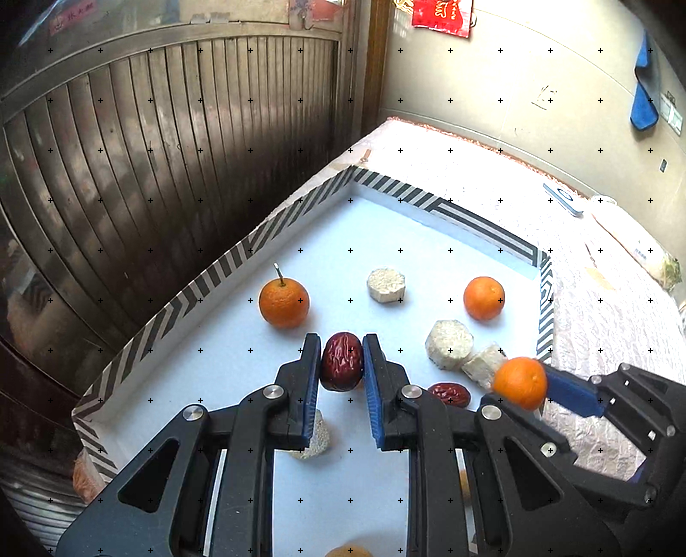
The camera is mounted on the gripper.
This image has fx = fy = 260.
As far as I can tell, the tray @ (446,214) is 23.5 cm from the camera.
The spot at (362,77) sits 53.6 cm from the camera.
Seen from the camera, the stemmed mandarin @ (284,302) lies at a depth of 15.4 cm.
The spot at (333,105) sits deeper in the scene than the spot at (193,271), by 19.5 cm.
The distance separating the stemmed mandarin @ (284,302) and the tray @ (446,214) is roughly 17.5 cm.
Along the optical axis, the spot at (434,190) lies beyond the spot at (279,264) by 10.5 cm.
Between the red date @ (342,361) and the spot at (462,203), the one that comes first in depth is the red date @ (342,361).
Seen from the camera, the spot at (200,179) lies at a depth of 27.8 cm.
